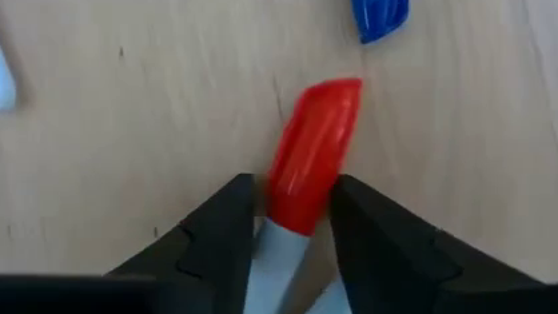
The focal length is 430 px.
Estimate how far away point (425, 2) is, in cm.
10.1
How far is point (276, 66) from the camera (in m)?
0.102
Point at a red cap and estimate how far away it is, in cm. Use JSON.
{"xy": [321, 127], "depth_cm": 9.2}
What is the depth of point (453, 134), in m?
0.100
